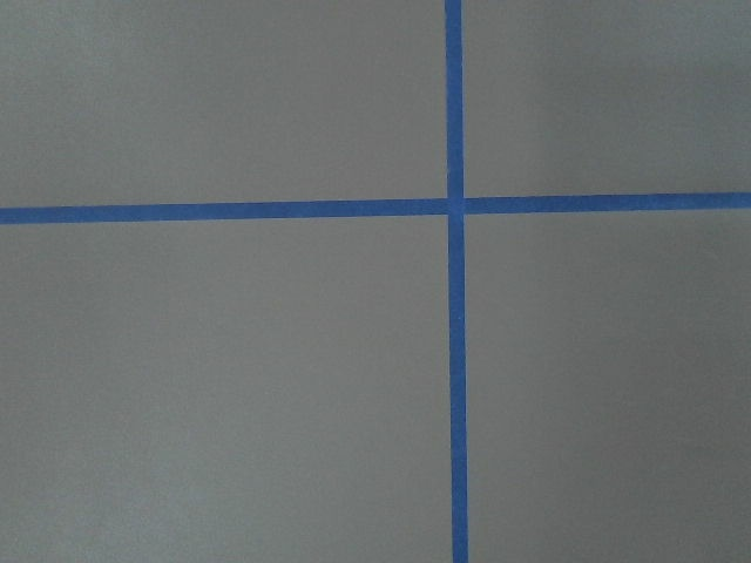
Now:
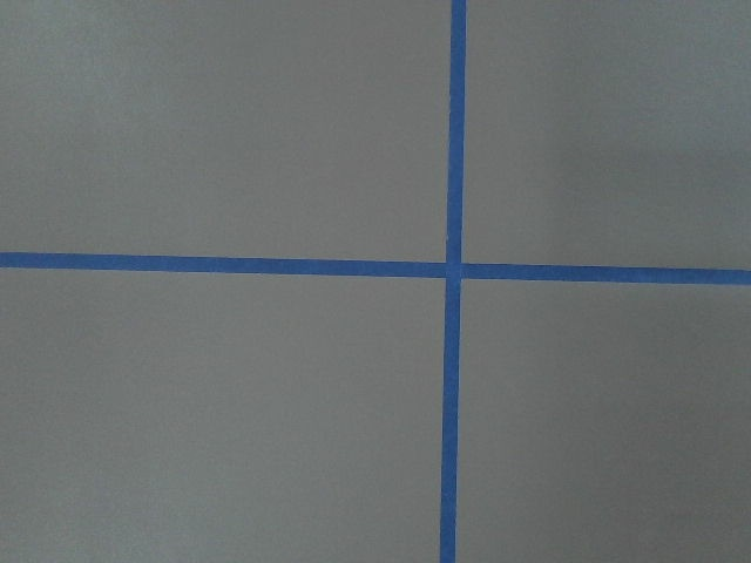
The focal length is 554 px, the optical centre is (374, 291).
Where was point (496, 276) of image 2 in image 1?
[501, 210]
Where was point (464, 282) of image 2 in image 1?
[467, 218]
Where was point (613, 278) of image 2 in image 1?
[623, 207]
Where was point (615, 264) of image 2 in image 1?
[626, 192]
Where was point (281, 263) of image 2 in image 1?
[273, 206]
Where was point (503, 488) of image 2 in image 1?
[514, 428]
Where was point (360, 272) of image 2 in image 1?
[358, 213]
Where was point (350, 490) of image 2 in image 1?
[357, 437]
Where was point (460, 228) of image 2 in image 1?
[461, 160]
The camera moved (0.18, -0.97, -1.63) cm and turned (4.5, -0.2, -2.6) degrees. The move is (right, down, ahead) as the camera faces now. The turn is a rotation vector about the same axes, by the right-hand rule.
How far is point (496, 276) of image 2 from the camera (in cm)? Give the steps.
Match in image 1: (501, 210)
Lens distortion: small
With the camera's turn undone = (501, 210) rotated by (-4.5, 0.2, 2.6) degrees = (505, 260)
Disparity in y = 260 - 276 = -16 px
Pixels from centre = 260 - 291 = -31 px
Depth = (focal length * move down - pixels from centre * move ahead) / disparity = (554 * (-0.97) - (-31) * (-1.63)) / (-16) = (-537.38 - 50.53) / (-16) = -587.91 / (-16) = 36.7 cm
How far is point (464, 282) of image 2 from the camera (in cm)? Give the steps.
Match in image 1: (467, 218)
Lens distortion: small
With the camera's turn undone = (467, 218) rotated by (-4.5, 0.2, 2.6) degrees = (471, 266)
Disparity in y = 266 - 282 = -16 px
Pixels from centre = 266 - 291 = -25 px
Depth = (focal length * move down - pixels from centre * move ahead) / disparity = (554 * (-0.97) - (-25) * (-1.63)) / (-16) = (-537.38 - 40.75) / (-16) = -578.13 / (-16) = 36.1 cm
